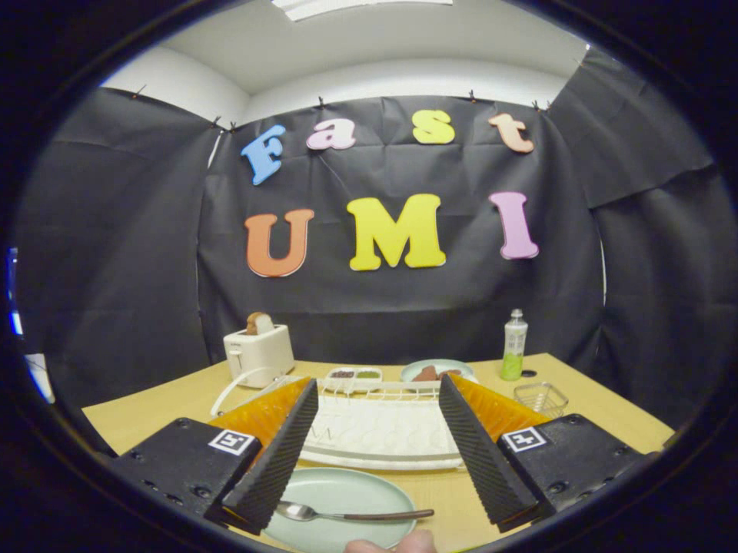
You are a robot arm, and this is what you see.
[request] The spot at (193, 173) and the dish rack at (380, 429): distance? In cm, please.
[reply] 136.8 cm
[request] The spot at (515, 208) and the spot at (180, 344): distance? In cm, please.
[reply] 155.7 cm
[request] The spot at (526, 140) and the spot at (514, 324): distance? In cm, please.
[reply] 103.4 cm
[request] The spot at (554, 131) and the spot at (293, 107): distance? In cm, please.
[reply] 142.2 cm
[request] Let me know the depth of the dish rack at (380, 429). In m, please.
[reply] 0.361 m
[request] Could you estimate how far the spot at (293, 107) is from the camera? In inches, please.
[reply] 40.3 in
